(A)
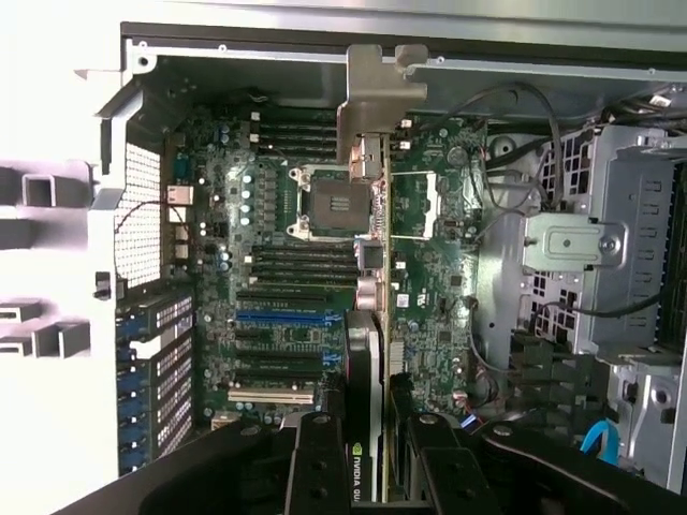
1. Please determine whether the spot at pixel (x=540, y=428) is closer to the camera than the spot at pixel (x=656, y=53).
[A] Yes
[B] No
B
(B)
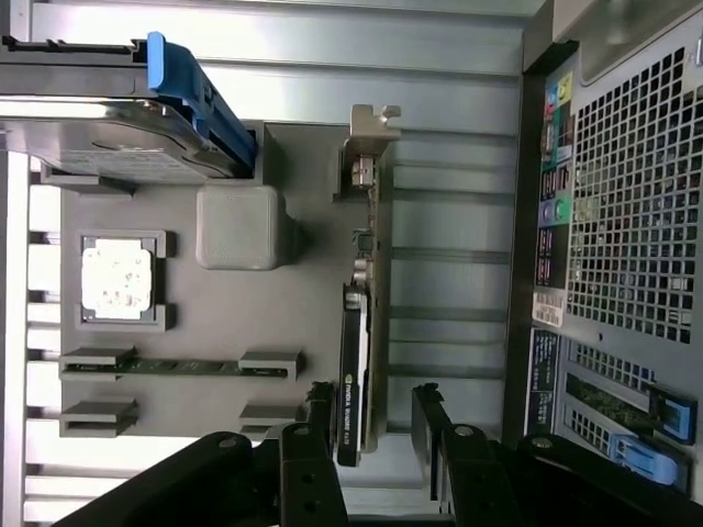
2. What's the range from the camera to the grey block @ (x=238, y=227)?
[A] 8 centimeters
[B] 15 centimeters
B
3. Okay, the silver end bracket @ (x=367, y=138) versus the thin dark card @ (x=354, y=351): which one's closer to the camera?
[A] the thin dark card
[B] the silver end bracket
B
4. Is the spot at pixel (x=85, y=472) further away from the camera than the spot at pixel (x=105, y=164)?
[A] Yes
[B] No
A
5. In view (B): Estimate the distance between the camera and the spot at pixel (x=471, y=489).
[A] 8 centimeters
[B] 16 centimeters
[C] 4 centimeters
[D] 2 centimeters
A
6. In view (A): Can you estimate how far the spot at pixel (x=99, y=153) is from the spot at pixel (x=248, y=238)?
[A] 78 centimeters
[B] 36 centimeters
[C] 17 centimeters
C
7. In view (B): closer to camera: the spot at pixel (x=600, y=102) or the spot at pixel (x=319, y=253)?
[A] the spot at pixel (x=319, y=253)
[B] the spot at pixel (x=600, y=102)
B
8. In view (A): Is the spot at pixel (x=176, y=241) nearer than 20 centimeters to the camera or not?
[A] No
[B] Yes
A
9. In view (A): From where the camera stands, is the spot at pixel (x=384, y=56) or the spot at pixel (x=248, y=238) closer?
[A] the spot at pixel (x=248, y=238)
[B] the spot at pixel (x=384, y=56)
B
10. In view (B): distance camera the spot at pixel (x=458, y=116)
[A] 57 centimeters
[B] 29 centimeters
B
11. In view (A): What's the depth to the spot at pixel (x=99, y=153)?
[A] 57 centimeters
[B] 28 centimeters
B
